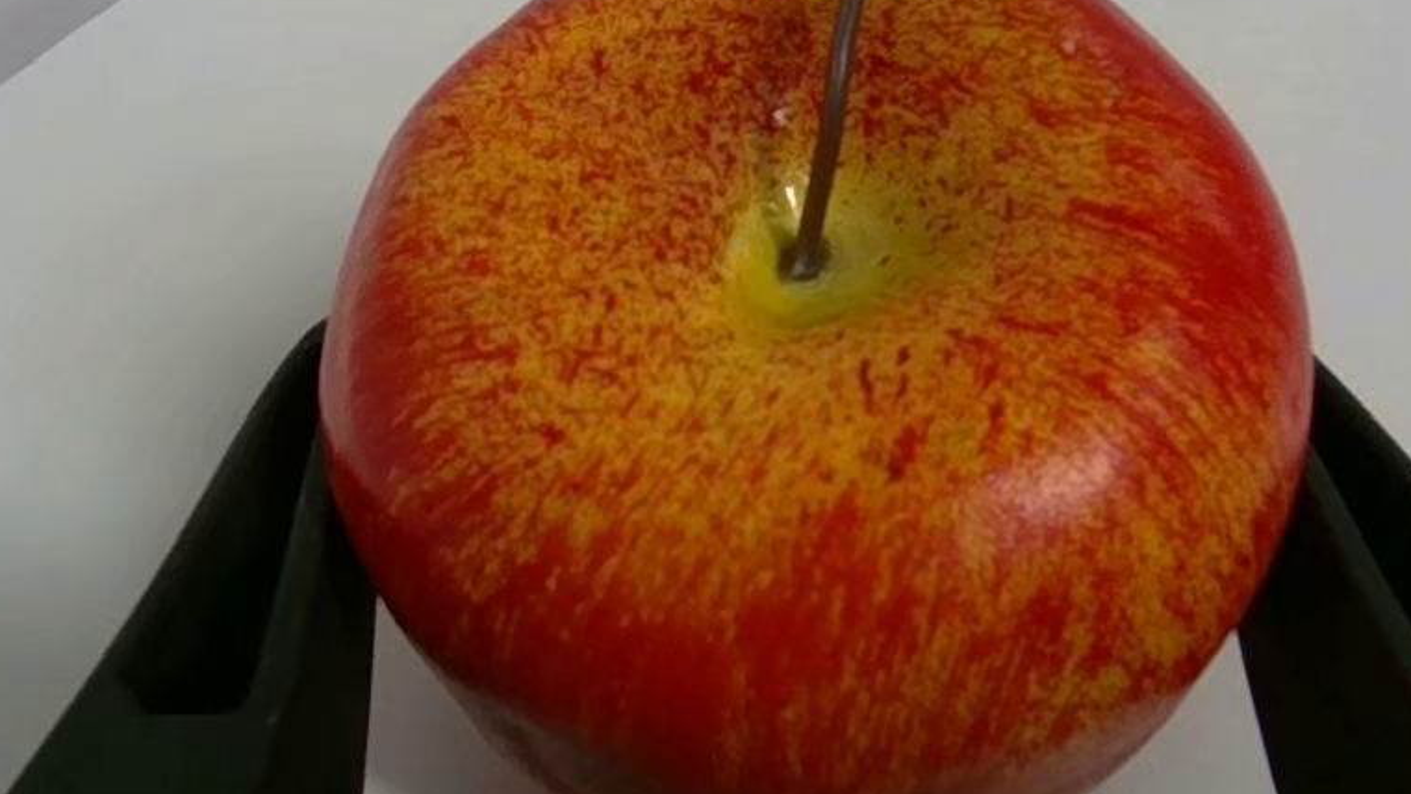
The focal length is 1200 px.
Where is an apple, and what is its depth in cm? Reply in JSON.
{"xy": [814, 394], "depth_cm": 7.4}
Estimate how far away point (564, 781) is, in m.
0.08
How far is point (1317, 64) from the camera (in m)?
0.20
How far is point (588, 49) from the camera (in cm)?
8.8
